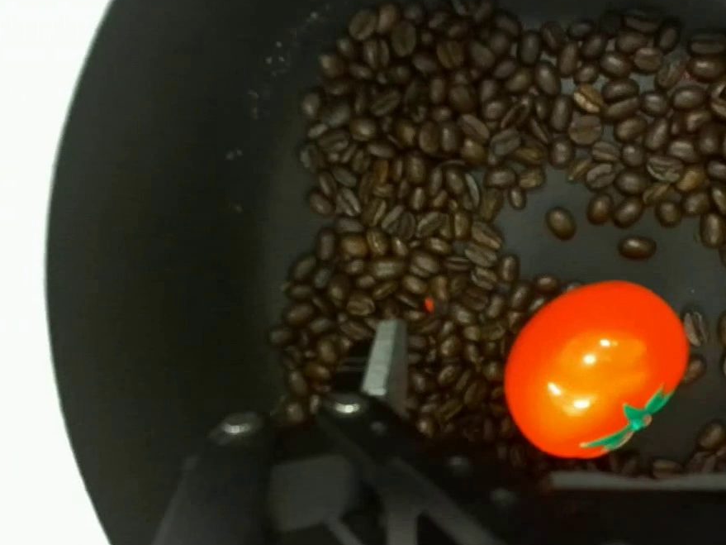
**Am I right that the tomato is wider than 10 centimetres?**
Nope

**Range to the black pot?**
17 centimetres

**Could you estimate how far the tomato is from the camera?**
17 centimetres

